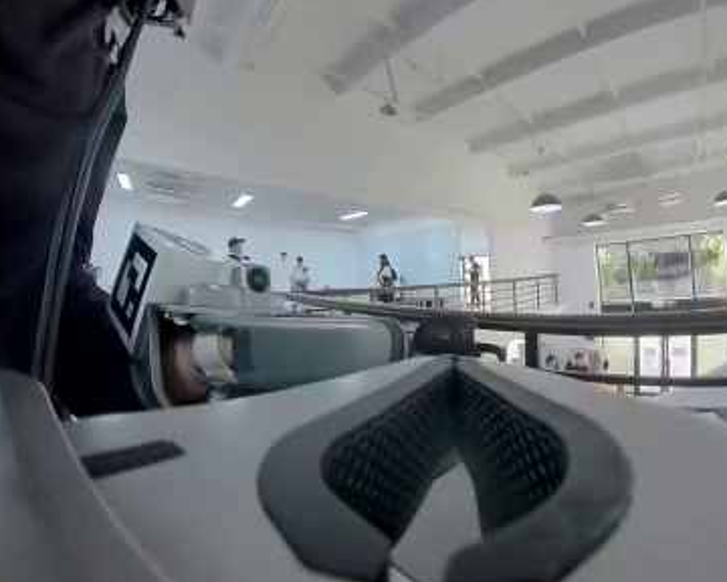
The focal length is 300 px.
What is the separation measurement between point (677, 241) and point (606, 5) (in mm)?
5497

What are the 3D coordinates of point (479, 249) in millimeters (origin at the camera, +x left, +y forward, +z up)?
(-2225, 5637, 757)

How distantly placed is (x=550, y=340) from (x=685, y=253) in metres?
3.880

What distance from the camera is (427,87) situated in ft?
11.726

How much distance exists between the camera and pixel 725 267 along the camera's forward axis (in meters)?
3.560

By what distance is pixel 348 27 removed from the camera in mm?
2434

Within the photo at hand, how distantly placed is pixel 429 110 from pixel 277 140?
2.261 metres

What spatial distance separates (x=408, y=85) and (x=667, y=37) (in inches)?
134.54

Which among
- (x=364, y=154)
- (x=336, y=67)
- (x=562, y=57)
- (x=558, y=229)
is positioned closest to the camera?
(x=562, y=57)

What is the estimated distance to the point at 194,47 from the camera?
2686 mm

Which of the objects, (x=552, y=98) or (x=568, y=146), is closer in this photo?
(x=552, y=98)

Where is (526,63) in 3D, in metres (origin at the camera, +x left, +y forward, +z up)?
(-1.805, 2.603, 2.673)

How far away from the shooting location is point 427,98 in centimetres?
386.4

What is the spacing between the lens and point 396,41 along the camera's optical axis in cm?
247.6

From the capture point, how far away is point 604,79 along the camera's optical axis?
2501mm

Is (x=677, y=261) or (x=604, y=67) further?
(x=677, y=261)

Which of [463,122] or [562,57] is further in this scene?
[463,122]

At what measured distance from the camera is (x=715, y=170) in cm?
323.5

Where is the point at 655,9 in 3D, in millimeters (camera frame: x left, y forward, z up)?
(-2718, 1240, 2702)

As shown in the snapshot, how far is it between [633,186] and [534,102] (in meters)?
3.709

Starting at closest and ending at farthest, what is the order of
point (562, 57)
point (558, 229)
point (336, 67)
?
point (562, 57), point (336, 67), point (558, 229)

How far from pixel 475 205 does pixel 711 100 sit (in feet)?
14.523

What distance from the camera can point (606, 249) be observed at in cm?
543.2
